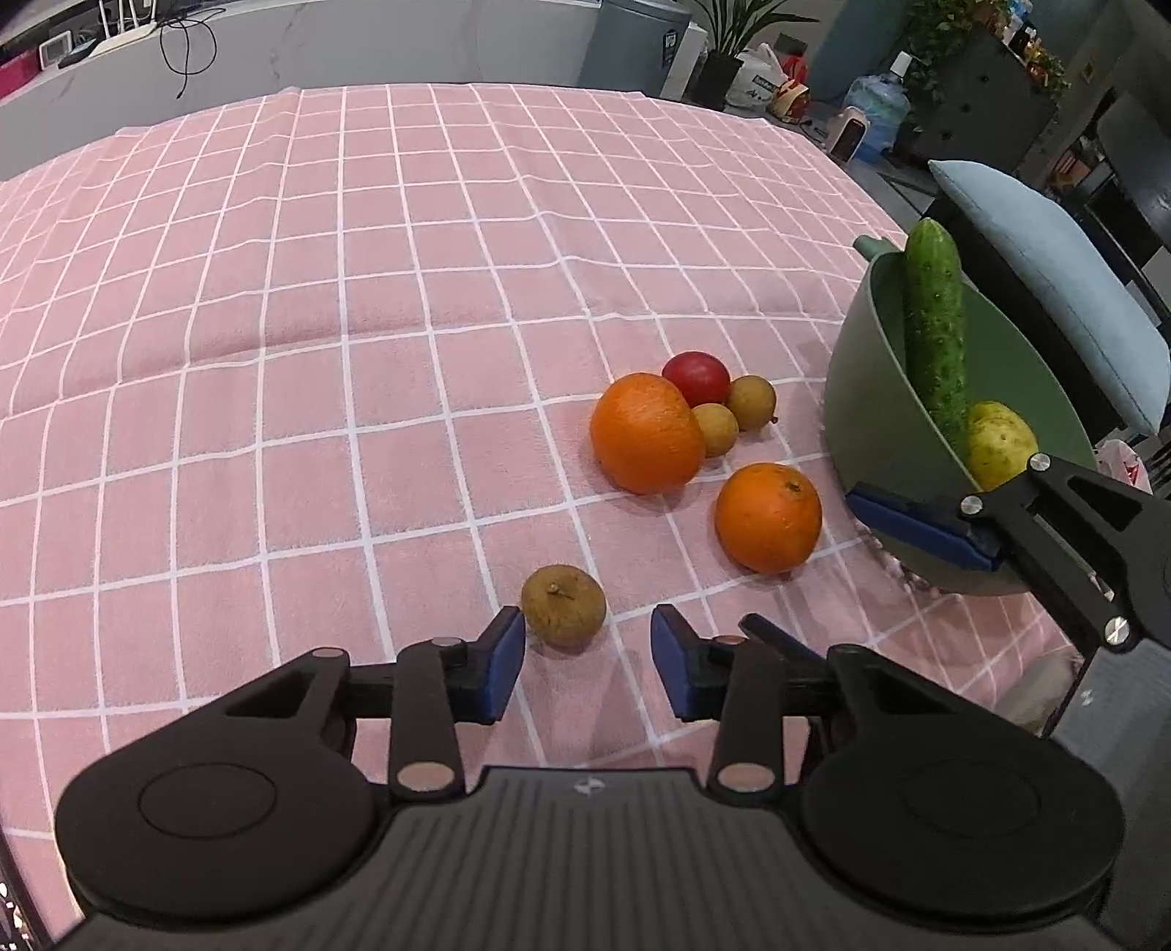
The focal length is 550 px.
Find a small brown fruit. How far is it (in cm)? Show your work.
Position in the image: (563, 606)
Edge pixels: (524, 583), (600, 629)
Span in pixels = √((600 − 524)² + (629 − 583)²) = 89 px
True span ≈ 2.8 cm
Depth = focal length × true span ÷ span in pixels = 550 × 2.8 ÷ 89 = 17.3 cm
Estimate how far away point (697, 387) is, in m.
0.235
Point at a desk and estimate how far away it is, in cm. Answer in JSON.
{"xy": [293, 328], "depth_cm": 21.5}
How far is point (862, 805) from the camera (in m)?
0.049
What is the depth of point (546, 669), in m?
0.177
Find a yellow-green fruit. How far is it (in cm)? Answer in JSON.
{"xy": [997, 443], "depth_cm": 23.4}
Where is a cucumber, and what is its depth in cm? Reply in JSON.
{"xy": [936, 328], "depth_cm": 22.8}
